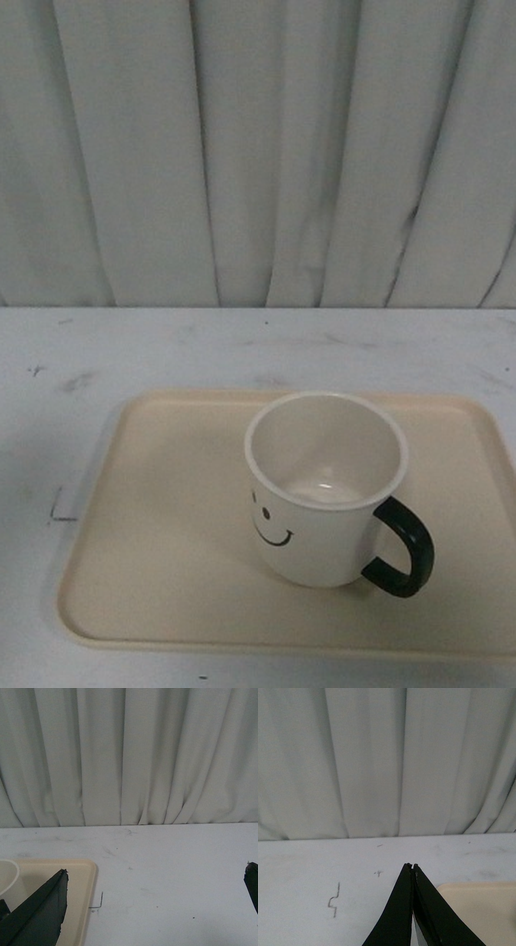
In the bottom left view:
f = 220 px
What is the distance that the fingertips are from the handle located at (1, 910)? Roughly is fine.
290 mm.
